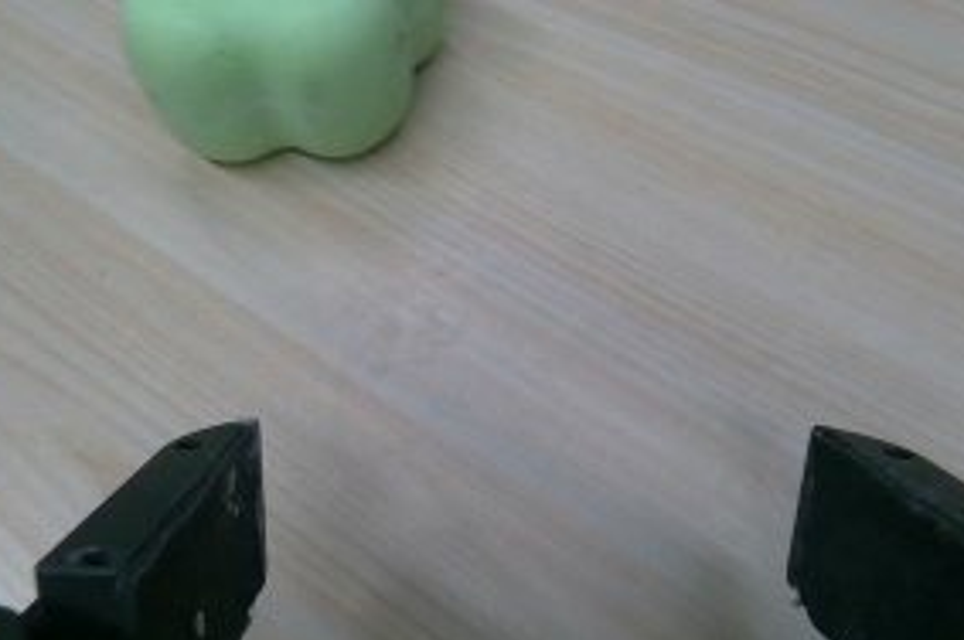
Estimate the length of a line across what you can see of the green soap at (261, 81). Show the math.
Real size ≈ 4.9 cm
Edges: (141, 81), (413, 81)
Apparent size = 413 - 141 = 272 px
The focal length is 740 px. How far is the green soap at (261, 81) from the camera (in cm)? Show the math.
Distance = focal length · real size / apparent size = 740 · 4.9 / 272 = 13.3 cm
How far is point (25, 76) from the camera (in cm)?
16.8
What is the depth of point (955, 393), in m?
0.121
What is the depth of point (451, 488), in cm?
12.3
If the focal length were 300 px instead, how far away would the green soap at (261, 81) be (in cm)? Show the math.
Distance = focal length · real size / apparent size = 300 · 4.9 / 272 = 5.4 cm
